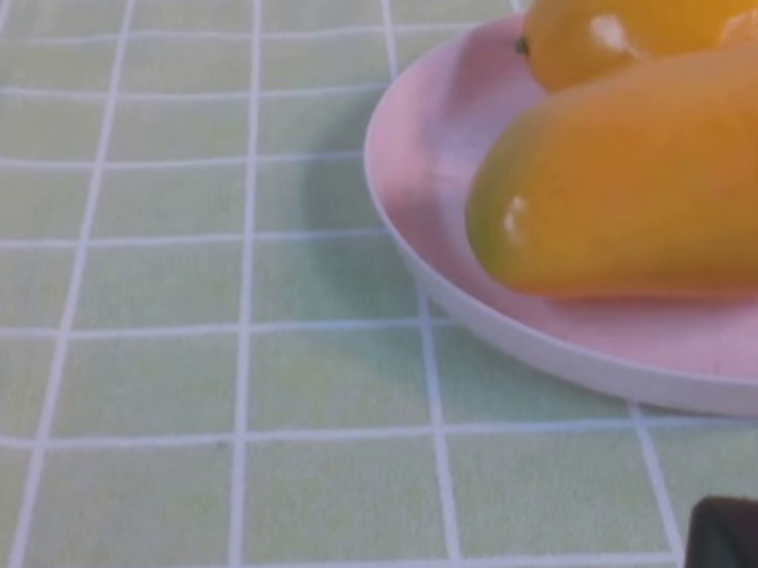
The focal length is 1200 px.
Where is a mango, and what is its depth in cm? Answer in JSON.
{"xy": [741, 168], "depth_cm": 27.3}
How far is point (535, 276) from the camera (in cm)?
28.4
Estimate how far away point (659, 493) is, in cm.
26.9
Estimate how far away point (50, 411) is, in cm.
29.8
